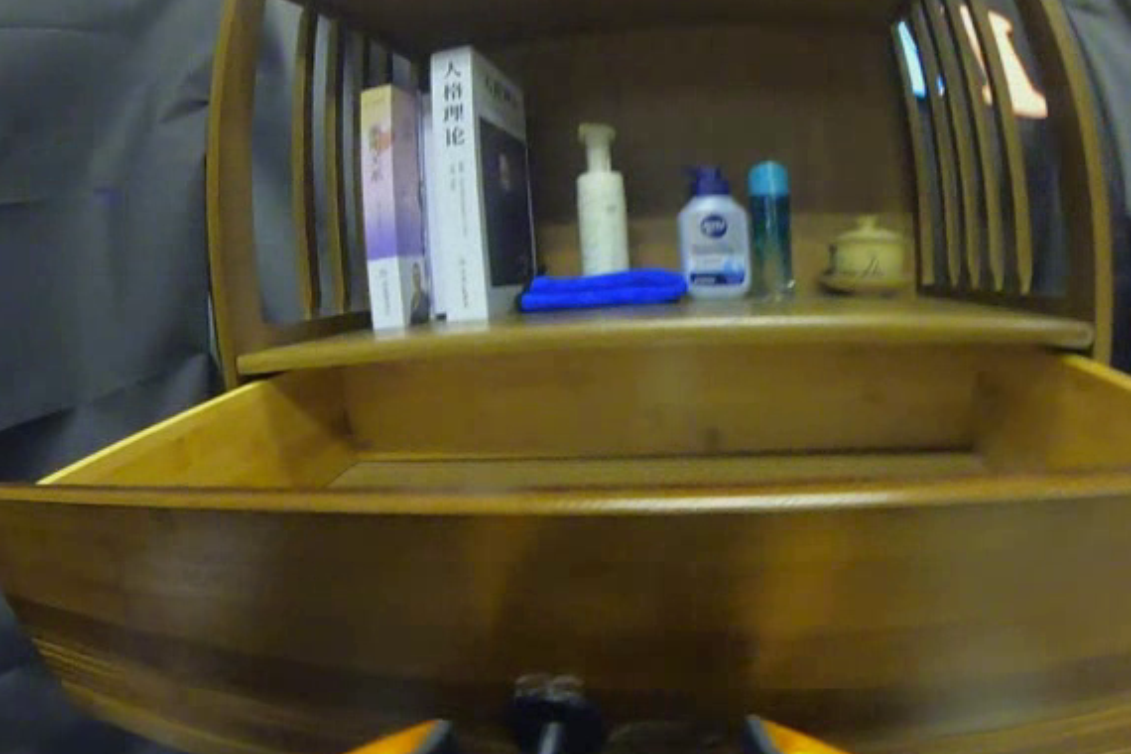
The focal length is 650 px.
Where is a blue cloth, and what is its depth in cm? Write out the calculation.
Position in the image: (602, 290)
Opposite edges: (517, 296), (688, 284)
Apparent span = sqrt((688 - 517)^2 + (296 - 284)^2) = 171 px
Physical span: about 13.8 cm
Depth = focal length * physical span / apparent span = 650 * 13.8 / 171 = 52.5 cm
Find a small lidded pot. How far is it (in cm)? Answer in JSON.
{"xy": [866, 256], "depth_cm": 51.3}
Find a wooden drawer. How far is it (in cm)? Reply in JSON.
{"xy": [681, 610], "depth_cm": 14.6}
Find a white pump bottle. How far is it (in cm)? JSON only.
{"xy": [602, 203], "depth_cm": 53.3}
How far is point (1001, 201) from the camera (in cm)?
38.1
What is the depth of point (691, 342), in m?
0.328
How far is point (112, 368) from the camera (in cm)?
70.2
